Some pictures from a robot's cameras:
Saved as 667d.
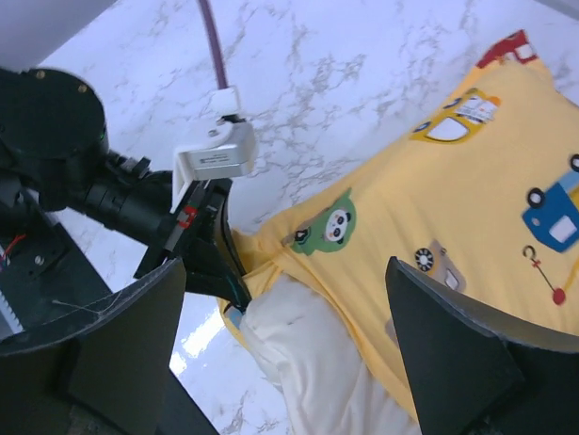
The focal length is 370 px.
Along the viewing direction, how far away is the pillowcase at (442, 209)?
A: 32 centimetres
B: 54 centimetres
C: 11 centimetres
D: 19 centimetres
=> A
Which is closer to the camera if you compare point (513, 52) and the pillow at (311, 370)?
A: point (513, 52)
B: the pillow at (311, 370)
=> B
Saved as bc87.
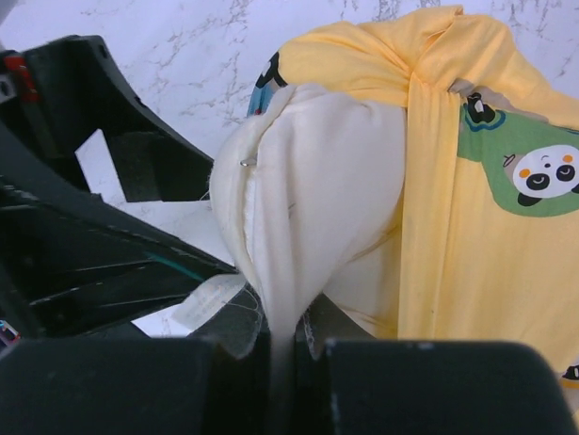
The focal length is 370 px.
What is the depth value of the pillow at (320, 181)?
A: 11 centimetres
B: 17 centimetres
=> A
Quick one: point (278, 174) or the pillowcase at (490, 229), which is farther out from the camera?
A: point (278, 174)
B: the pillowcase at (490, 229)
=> B
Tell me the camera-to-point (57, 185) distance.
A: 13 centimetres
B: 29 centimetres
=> A
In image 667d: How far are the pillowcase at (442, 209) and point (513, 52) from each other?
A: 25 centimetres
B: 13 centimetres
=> A
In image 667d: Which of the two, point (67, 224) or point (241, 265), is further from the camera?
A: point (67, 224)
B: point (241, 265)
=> A
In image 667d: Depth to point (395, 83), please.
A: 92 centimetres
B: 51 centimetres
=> B
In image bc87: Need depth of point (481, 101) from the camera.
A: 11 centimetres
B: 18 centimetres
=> B
